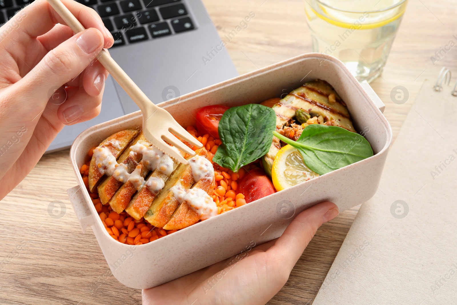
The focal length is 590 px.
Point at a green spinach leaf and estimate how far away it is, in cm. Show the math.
Pixel: (329, 147)
Endpoints: (275, 135), (372, 151)
Span in pixels = sqrt((372 - 275)^2 + (151 - 135)^2) = 98 px
True span ≈ 6.2 cm
Depth = focal length * true span / span in pixels = 590 * 6.2 / 98 = 37.3 cm
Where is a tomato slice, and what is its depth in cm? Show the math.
Pixel: (256, 185)
Endpoints: (238, 189), (272, 182)
Span in pixels = sqrt((272 - 238)^2 + (189 - 182)^2) = 35 px
True span ≈ 2.2 cm
Depth = focal length * true span / span in pixels = 590 * 2.2 / 35 = 37.1 cm
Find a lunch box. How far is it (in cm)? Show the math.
Pixel: (259, 211)
Endpoints: (102, 247), (380, 101)
Span in pixels = sqrt((380 - 102)^2 + (247 - 101)^2) = 314 px
True span ≈ 19.4 cm
Depth = focal length * true span / span in pixels = 590 * 19.4 / 314 = 36.5 cm
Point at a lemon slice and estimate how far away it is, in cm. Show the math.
Pixel: (290, 169)
Endpoints: (289, 187), (290, 145)
Span in pixels = sqrt((290 - 289)^2 + (187 - 145)^2) = 42 px
True span ≈ 2.6 cm
Depth = focal length * true span / span in pixels = 590 * 2.6 / 42 = 36.5 cm
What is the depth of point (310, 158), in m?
0.374
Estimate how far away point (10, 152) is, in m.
0.366
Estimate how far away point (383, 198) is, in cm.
41.7
